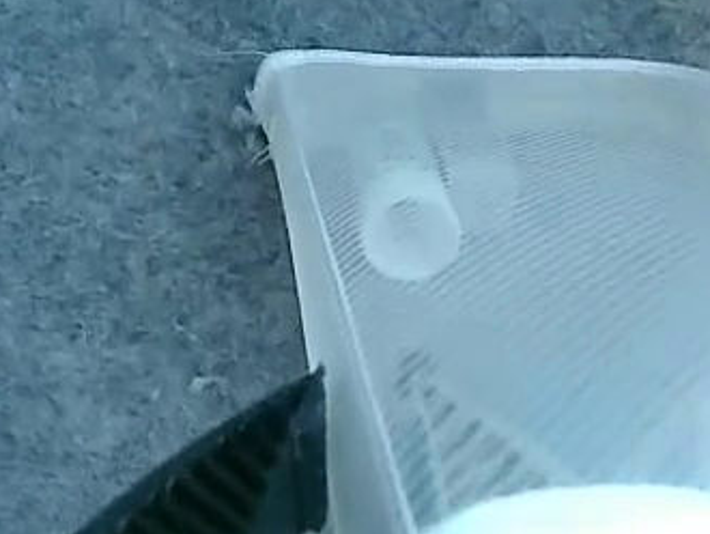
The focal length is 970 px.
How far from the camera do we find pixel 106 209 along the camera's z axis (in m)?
0.274

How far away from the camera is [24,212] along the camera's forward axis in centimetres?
27.4

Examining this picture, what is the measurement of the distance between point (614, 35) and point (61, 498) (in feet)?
0.672

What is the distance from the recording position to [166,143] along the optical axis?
273mm

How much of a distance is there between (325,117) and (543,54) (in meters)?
0.065

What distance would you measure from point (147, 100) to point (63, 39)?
28 mm

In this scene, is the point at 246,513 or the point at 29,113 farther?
the point at 29,113

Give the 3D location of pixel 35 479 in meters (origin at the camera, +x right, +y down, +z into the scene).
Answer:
(-0.092, 0.061, 0.280)

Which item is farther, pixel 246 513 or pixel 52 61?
pixel 52 61

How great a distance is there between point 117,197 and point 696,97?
16.5cm

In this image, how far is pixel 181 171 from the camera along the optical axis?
0.274m

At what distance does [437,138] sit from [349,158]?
24 mm

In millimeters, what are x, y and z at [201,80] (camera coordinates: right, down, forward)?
(-43, -52, 272)

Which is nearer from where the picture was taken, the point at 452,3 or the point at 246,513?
the point at 246,513

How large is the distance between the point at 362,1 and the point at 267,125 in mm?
44

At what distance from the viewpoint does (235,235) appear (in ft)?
0.903

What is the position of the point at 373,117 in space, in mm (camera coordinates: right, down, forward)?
(5, -40, 258)

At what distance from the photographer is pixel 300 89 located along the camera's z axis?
0.264 meters

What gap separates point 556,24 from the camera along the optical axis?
272 millimetres

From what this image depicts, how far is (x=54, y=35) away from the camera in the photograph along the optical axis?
10.63 inches

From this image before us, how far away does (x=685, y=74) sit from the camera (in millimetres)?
274
